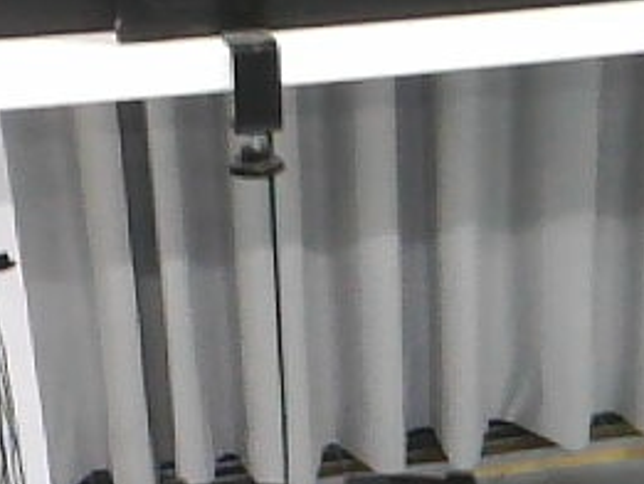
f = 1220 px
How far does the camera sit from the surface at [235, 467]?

It's about 1.72 metres away.

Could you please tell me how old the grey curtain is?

I'm sorry, but I can't tell the curtain's age from the photo.

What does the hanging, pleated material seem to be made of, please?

It seems to be fabric.

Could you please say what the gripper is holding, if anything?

Nothing that I can see.

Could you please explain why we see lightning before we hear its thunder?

Light travels much faster through air than sound does, so the flash reaches us first.

